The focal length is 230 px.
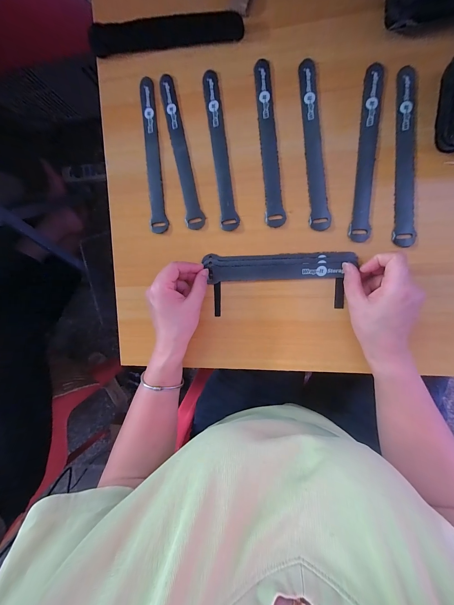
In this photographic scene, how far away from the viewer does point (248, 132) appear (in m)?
0.31

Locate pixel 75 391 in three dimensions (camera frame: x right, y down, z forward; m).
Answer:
(-0.460, 0.271, 0.713)

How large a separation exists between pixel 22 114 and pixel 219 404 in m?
1.08

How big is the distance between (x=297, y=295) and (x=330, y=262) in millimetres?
60

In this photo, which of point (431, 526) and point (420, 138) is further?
point (420, 138)

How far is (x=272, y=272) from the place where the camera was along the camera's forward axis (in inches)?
12.53

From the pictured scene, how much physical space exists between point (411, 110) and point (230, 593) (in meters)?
0.49

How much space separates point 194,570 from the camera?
0.15 metres

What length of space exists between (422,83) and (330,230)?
0.19 metres

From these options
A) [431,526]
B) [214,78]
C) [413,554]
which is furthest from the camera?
[214,78]

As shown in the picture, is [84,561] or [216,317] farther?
[216,317]

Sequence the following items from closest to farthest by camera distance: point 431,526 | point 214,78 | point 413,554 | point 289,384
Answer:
1. point 413,554
2. point 431,526
3. point 214,78
4. point 289,384

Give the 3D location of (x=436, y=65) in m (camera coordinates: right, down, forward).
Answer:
(0.243, -0.275, 0.272)

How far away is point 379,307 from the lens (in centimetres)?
25.4

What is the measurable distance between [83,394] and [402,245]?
0.91 meters

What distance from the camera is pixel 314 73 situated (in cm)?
29.2

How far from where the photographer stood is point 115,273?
35.3 cm

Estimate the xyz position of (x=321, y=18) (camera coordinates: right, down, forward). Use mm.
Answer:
(119, -359, 297)

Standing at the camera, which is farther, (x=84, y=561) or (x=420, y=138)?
(x=420, y=138)

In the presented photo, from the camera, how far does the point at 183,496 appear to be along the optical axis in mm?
192

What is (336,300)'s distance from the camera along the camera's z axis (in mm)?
310

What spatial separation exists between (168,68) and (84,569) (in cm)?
52.9

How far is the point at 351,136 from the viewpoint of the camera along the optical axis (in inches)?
11.48
